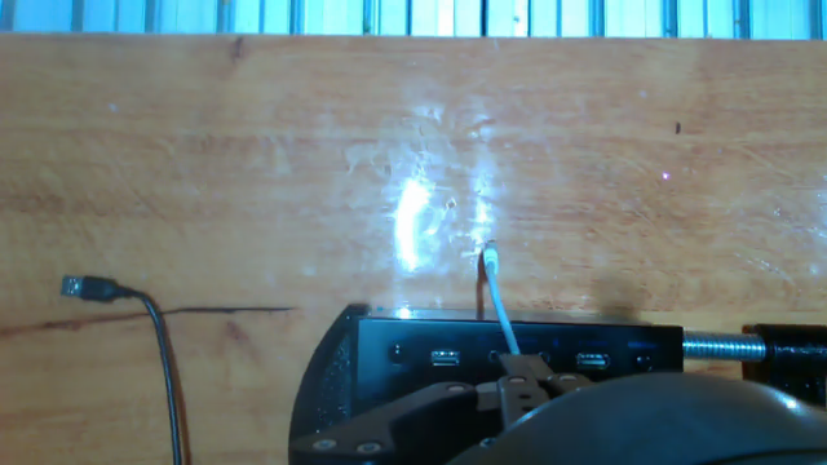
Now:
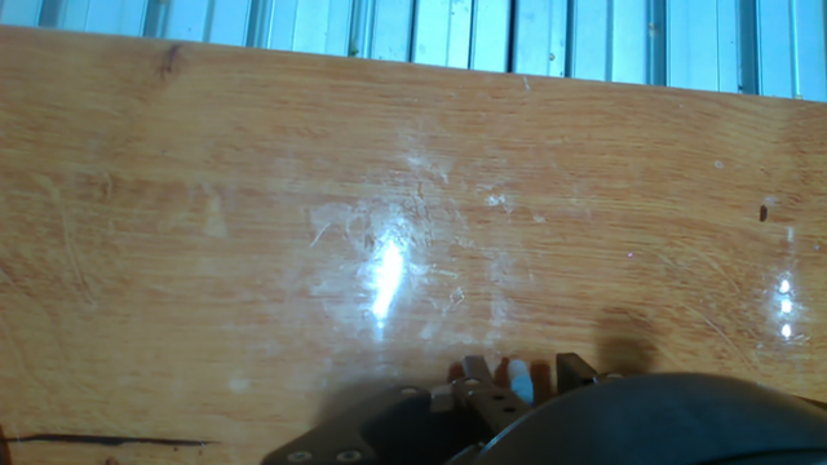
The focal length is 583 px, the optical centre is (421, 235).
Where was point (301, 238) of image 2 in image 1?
[340, 170]
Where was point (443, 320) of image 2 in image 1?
[442, 221]
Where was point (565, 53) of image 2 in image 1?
[526, 15]
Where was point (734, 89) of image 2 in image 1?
[659, 33]
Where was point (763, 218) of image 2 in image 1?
[678, 132]
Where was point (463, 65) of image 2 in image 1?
[448, 32]
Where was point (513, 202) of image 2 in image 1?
[489, 134]
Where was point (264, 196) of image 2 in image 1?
[312, 142]
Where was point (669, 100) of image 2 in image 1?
[606, 47]
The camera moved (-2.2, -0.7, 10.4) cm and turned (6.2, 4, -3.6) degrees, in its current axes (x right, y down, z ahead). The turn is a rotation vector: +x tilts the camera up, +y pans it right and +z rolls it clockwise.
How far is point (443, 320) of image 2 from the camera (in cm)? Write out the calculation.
In image 1: (442, 221)
Lens distortion: small
With the camera's turn undone = (442, 221) rotated by (-6.2, -4, 3.6) degrees = (400, 284)
Disparity in x = 400 - 443 = -43 px
Pixels from centre = 400 - 421 = -21 px
Depth = (focal length * move right - pixels from centre * move ahead) / disparity = (583 * (-2.2) - (-21) * 10.4) / (-43) = (-1282.6 - (-218.4)) / (-43) = -1064.2 / (-43) = 24.7 cm
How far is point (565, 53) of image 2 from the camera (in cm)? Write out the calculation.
In image 1: (526, 15)
Lens distortion: small
With the camera's turn undone = (526, 15) rotated by (-6.2, -4, 3.6) degrees = (493, 92)
Disparity in x = 493 - 565 = -72 px
Pixels from centre = 493 - 421 = 72 px
Depth = (focal length * move right - pixels from centre * move ahead) / disparity = (583 * (-2.2) - 72 * 10.4) / (-72) = (-1282.6 - 748.8) / (-72) = -2031.4 / (-72) = 28.2 cm
